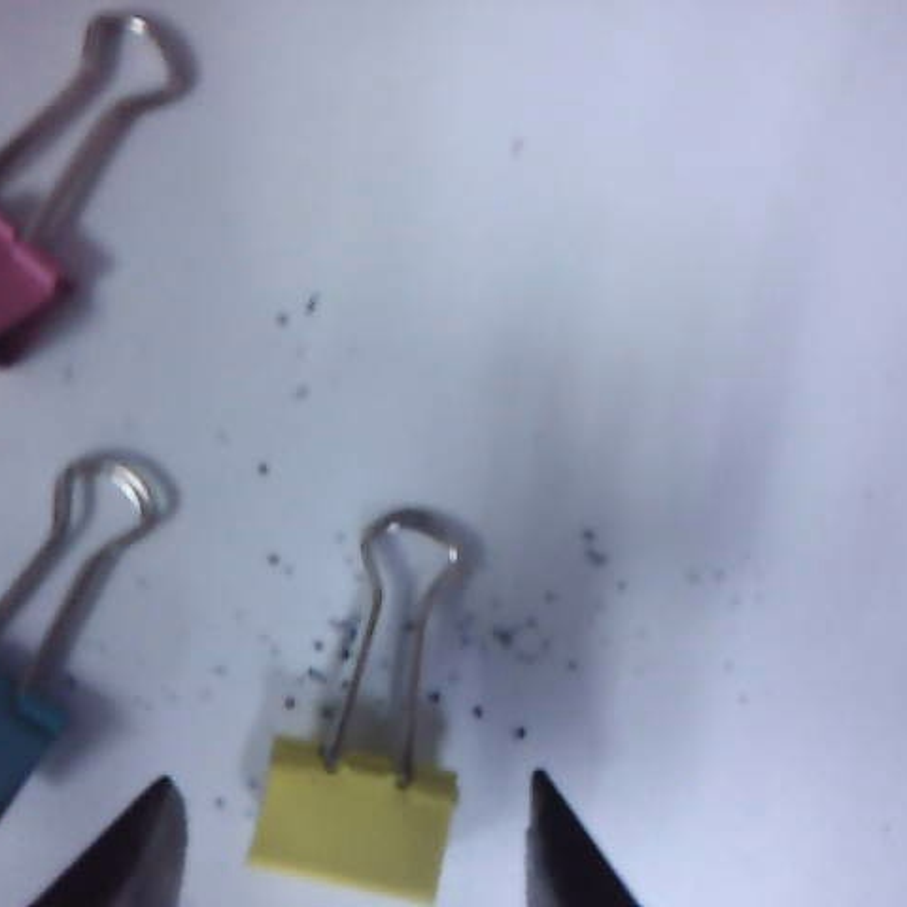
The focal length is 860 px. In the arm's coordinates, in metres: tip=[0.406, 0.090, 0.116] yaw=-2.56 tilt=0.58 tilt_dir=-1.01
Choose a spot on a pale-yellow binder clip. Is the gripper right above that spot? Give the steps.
Pale-yellow binder clip: at (352, 821)
Where the gripper would land: (381, 715)
Offset right in the picture ≈ -0.003 m
Offset up in the picture ≈ -0.011 m
Picture right, in the arm's axes = (cos(yaw), sin(yaw)) = (cos(-2.56), sin(-2.56)) = (-0.836, -0.549)
Picture up, in the arm's axes = (-sin(yaw), cos(yaw)) = (0.549, -0.836)
Move = offset right · picture right + offset up · picture up = -0.003 · (-0.836, -0.549) + (-0.011) · (0.549, -0.836) = (-0.004, 0.011) m
Target = tip + move = (0.406, 0.090) + (-0.004, 0.011) = (0.402, 0.101) m
Distance to move = √((-0.004)² + 0.011²) = 0.012 m
Lined up (within 0.02 m)? 0.012 < 0.02, so yes
